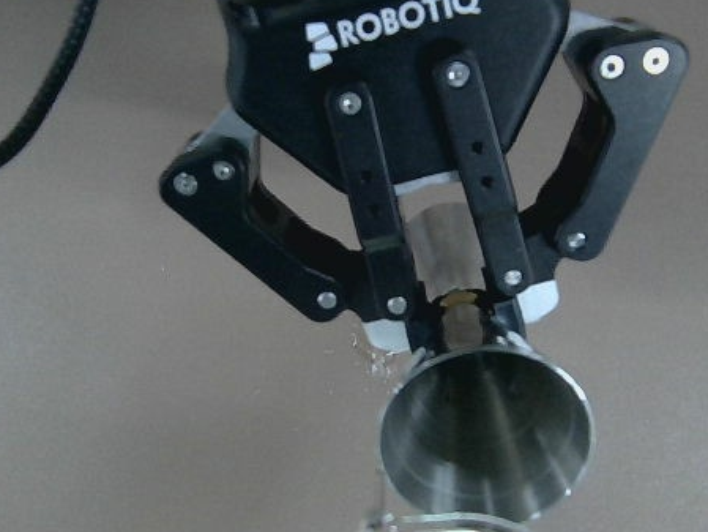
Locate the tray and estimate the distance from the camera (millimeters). I can't find the tray in this picture.
Work out how far the spot at <489, 76> is from the camera's viewpoint. Close to 166 mm.
Tell me: the spot at <628, 131> or the spot at <155, 502>, which is nearer the camera? the spot at <628, 131>
